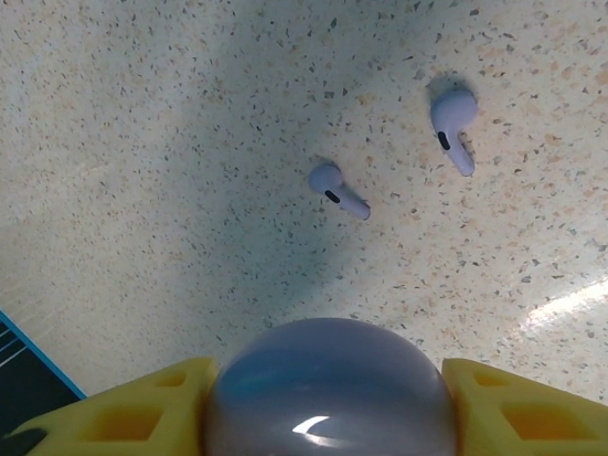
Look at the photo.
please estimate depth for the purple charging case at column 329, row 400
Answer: 7 centimetres
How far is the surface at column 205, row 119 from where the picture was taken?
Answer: 23 centimetres
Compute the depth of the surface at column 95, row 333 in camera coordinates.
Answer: 47 centimetres
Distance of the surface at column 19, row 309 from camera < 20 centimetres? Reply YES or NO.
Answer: NO
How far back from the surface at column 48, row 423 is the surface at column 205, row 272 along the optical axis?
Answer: 23 centimetres
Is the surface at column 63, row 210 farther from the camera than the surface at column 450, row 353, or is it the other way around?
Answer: the surface at column 63, row 210
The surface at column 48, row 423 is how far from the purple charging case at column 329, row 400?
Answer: 4 centimetres
